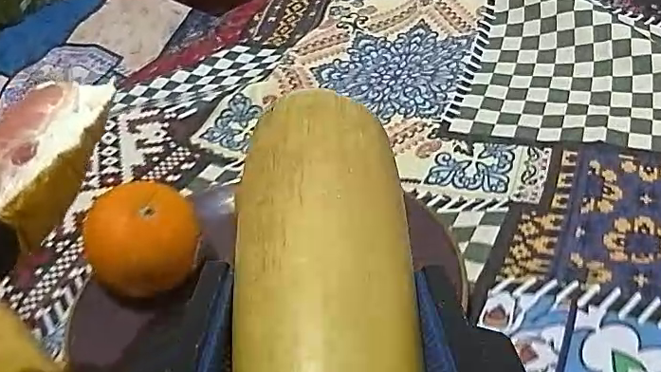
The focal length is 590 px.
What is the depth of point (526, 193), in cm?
31.8
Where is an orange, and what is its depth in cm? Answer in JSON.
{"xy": [138, 229], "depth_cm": 27.6}
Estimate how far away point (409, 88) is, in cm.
42.8
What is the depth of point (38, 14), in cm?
104.9
